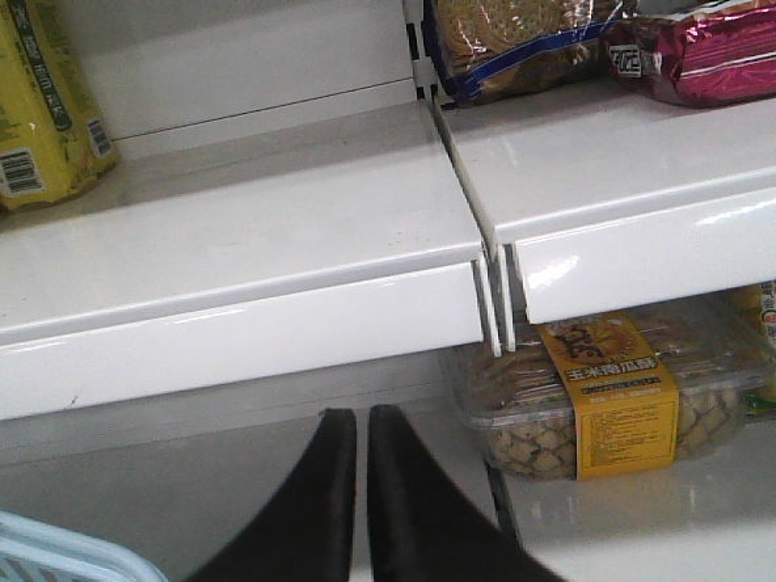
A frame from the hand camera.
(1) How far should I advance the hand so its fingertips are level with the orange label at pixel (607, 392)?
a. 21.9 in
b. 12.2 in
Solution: b. 12.2 in
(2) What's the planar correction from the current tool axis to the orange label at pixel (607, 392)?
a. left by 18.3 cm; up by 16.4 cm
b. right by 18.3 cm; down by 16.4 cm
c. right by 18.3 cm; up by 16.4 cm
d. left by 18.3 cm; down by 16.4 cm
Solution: b. right by 18.3 cm; down by 16.4 cm
